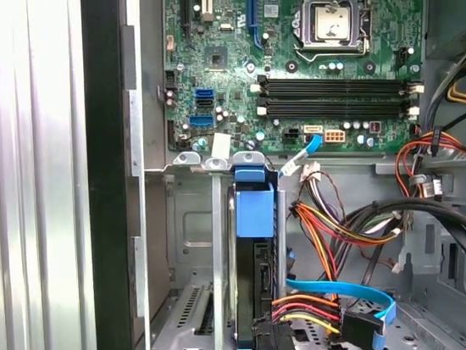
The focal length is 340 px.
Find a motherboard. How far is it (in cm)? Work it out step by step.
Pixel: (270, 74)
Edge pixels: (164, 77), (419, 77)
Apparent size = 419 - 164 = 255 px
Physical size ≈ 24.8 cm
Depth = focal length * physical size / apparent size = 340 * 24.8 / 255 = 33.1 cm
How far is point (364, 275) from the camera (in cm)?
33.9
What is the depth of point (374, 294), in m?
0.210
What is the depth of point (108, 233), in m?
0.174
